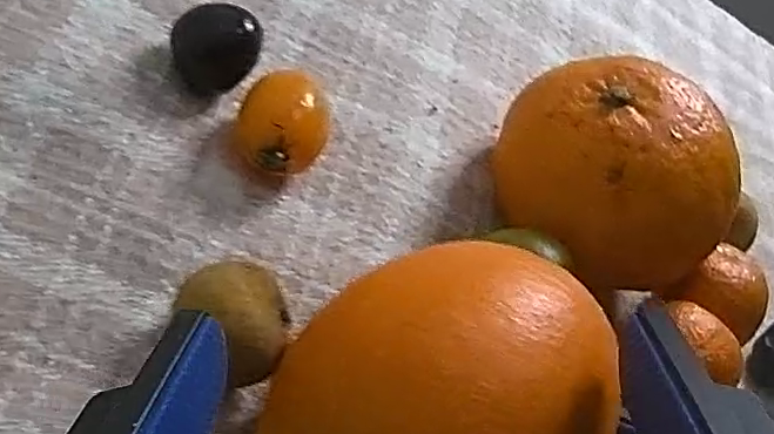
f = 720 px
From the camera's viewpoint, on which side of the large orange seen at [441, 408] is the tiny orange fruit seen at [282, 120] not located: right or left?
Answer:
right
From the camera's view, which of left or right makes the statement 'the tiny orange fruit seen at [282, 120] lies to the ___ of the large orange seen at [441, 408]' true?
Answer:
left
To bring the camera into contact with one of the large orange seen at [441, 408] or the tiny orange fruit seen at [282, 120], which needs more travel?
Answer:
the tiny orange fruit
